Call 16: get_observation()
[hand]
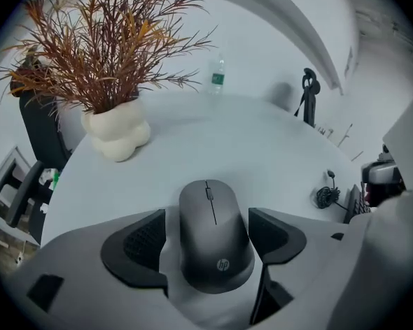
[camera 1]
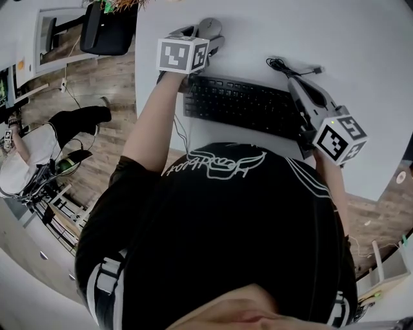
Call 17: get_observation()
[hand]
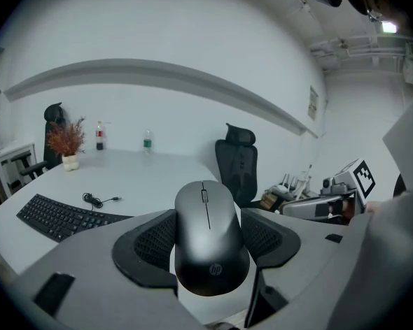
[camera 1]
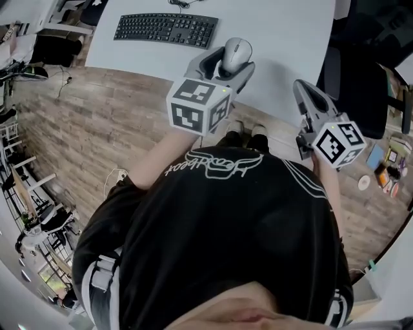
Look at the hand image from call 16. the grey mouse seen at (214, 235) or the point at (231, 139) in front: The grey mouse seen at (214, 235).
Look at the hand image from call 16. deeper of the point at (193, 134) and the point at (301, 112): The point at (301, 112).
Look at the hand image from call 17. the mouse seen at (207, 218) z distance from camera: 0.083 meters.
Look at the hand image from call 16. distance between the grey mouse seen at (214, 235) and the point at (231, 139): 0.183 meters.
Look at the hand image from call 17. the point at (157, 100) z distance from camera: 0.748 meters.
